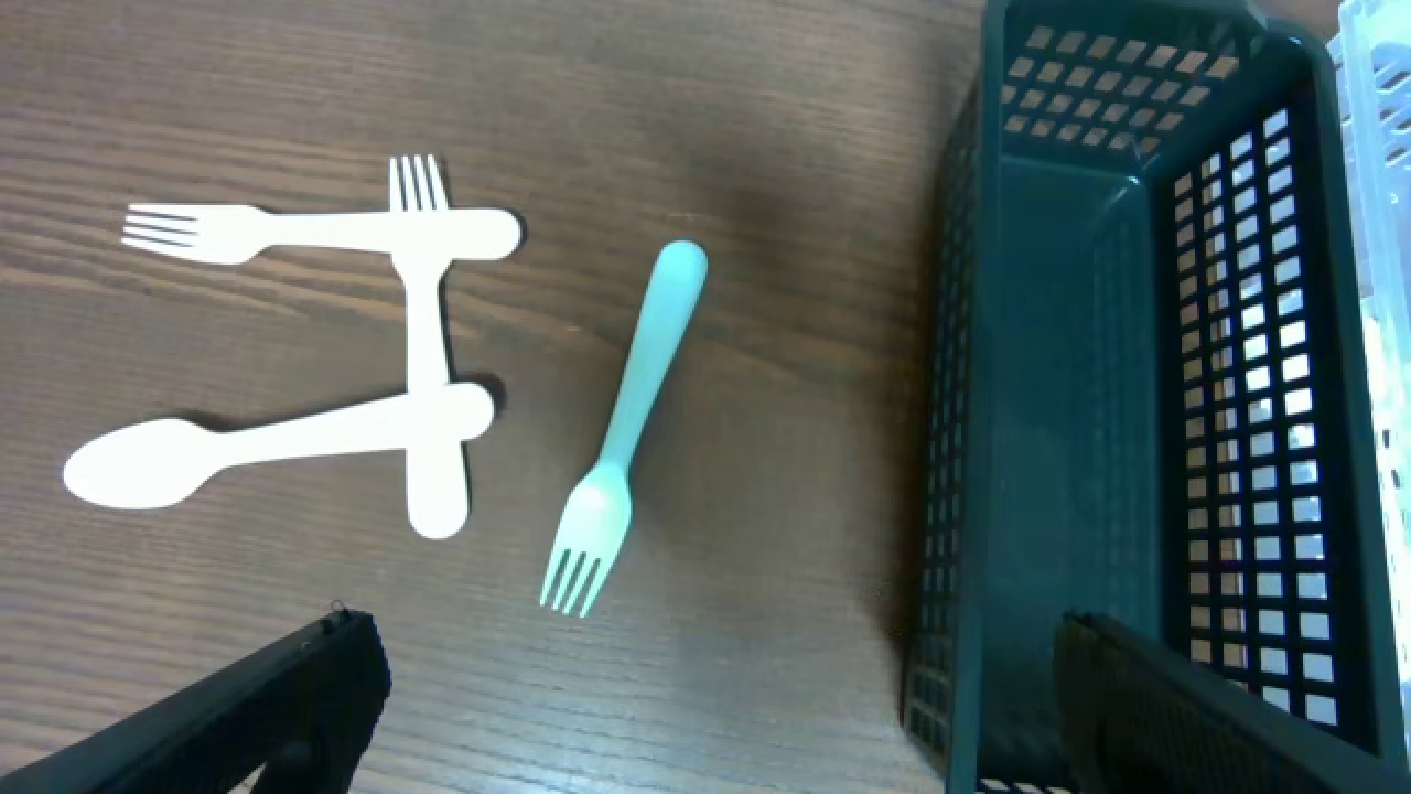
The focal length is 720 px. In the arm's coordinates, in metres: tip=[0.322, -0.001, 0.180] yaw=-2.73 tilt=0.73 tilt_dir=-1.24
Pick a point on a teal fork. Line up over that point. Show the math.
Teal fork: pixel (596, 519)
Where the gripper would land: (670, 618)
Offset right in the image ~ -0.030 m
Offset up in the image ~ 0.037 m
Image right, in the arm's axes = (cos(yaw), sin(yaw)) = (cos(-2.73), sin(-2.73)) = (-0.916, -0.400)
Image up, in the arm's axes = (-sin(yaw), cos(yaw)) = (0.400, -0.916)
Move = offset right * image right + offset up * image up = -0.030 * (-0.916, -0.400) + 0.037 * (0.400, -0.916) = (0.042, -0.022) m
New position = tip + move = (0.322, -0.001) + (0.042, -0.022) = (0.364, -0.023) m
Distance to move = sqrt(0.042**2 + (-0.022)**2) = 0.047 m
Lined up to begin with (within 0.02 m)? 0.047 >= 0.02, so no
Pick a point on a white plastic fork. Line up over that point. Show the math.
White plastic fork: pixel (203, 232)
Where the gripper would land: (670, 618)
Offset right in the image ~ -0.202 m
Offset up in the image ~ 0.154 m
Image right, in the arm's axes = (cos(yaw), sin(yaw)) = (cos(-2.73), sin(-2.73)) = (-0.916, -0.400)
Image up, in the arm's axes = (-sin(yaw), cos(yaw)) = (0.400, -0.916)
Move = offset right * image right + offset up * image up = -0.202 * (-0.916, -0.400) + 0.154 * (0.400, -0.916) = (0.247, -0.060) m
New position = tip + move = (0.322, -0.001) + (0.247, -0.060) = (0.569, -0.061) m
Distance to move = sqrt(0.247**2 + (-0.060)**2) = 0.254 m
Lined up to begin with (within 0.02 m)? 0.254 >= 0.02, so no
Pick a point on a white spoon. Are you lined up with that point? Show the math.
White spoon: pixel (144, 464)
Where the gripper would land: (670, 618)
Offset right in the image ~ -0.203 m
Offset up in the image ~ 0.053 m
Image right, in the arm's axes = (cos(yaw), sin(yaw)) = (cos(-2.73), sin(-2.73)) = (-0.916, -0.400)
Image up, in the arm's axes = (-sin(yaw), cos(yaw)) = (0.400, -0.916)
Move = offset right * image right + offset up * image up = -0.203 * (-0.916, -0.400) + 0.053 * (0.400, -0.916) = (0.207, 0.033) m
New position = tip + move = (0.322, -0.001) + (0.207, 0.033) = (0.529, 0.032) m
Distance to move = sqrt(0.207**2 + 0.033**2) = 0.210 m
Lined up (within 0.02 m)? 0.210 >= 0.02, so no
